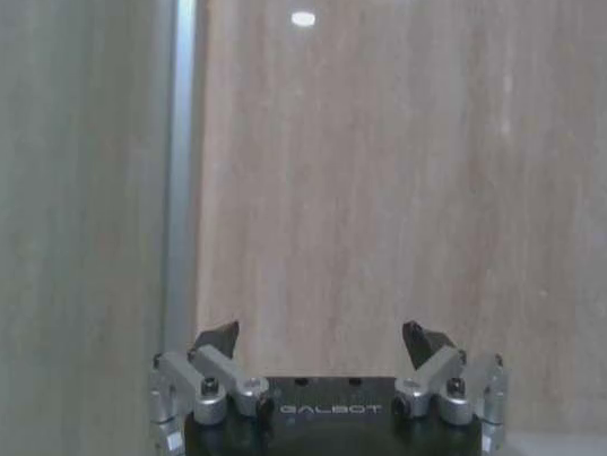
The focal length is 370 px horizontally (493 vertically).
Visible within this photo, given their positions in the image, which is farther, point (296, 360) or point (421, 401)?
point (296, 360)

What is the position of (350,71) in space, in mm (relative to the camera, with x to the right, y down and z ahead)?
(59, -148, 460)

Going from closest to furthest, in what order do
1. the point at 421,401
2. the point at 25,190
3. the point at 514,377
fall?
the point at 421,401 → the point at 25,190 → the point at 514,377

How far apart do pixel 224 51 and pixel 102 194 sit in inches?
7.62

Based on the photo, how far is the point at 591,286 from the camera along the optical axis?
0.45 m

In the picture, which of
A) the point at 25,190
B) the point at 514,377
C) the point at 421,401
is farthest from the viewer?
the point at 514,377

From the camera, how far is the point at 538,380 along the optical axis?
17.50 inches

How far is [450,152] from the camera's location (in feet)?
1.50

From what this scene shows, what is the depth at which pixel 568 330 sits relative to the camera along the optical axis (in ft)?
1.47

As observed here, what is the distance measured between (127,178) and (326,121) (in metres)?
0.24

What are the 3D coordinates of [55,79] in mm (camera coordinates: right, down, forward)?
(-273, -122, 398)

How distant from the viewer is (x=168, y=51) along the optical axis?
0.42 meters

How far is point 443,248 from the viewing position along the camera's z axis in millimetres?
450

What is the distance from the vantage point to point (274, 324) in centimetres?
44.2

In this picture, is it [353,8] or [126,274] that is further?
[353,8]

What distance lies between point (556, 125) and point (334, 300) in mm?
332

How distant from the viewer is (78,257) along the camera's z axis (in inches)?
15.43

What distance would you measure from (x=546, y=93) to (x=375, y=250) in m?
0.27

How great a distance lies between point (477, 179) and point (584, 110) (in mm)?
159

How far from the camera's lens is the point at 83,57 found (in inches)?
15.73

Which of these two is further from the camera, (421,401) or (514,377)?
(514,377)

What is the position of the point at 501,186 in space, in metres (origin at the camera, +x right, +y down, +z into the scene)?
(0.247, -0.039, 0.455)

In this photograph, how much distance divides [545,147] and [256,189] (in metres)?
0.37
